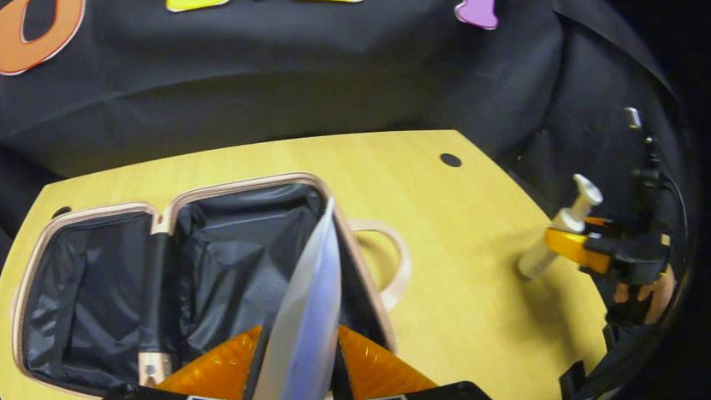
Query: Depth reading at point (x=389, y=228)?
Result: About 338 millimetres
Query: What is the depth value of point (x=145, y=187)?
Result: About 392 millimetres
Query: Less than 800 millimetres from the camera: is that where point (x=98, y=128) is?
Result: Yes
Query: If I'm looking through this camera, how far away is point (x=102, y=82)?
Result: About 272 millimetres
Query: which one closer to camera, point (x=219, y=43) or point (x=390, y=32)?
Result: Point (x=219, y=43)
